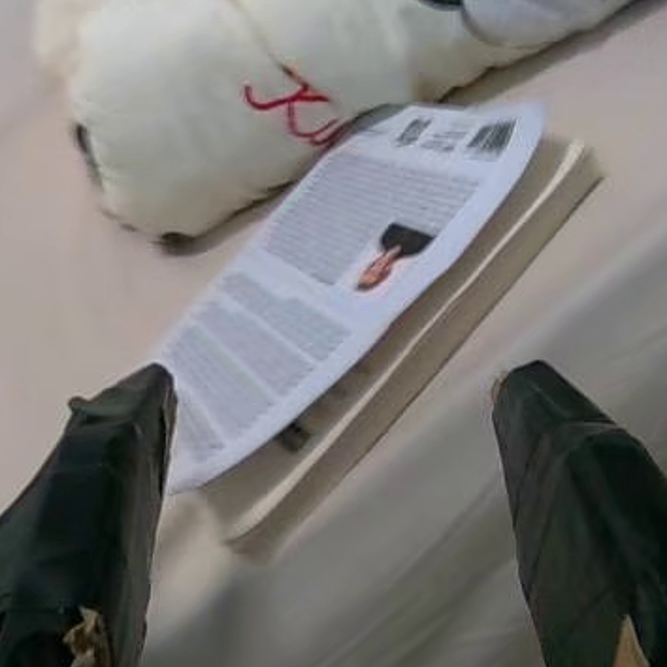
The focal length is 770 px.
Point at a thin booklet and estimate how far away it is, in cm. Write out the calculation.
Pixel: (294, 349)
Edges: (183, 489), (516, 105)
Span in the image = sqrt((516 - 183)^2 + (489 - 105)^2) = 508 px
Physical span ≈ 19.6 cm
Depth = focal length * physical span / span in the image = 770 * 19.6 / 508 = 29.7 cm
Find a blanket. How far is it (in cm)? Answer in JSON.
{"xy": [277, 0], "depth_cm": 34.4}
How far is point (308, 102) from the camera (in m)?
0.36
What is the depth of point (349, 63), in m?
0.35
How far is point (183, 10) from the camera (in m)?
0.36
